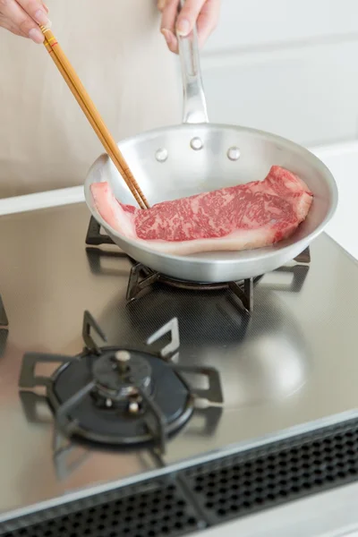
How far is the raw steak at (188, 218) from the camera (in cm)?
85.5
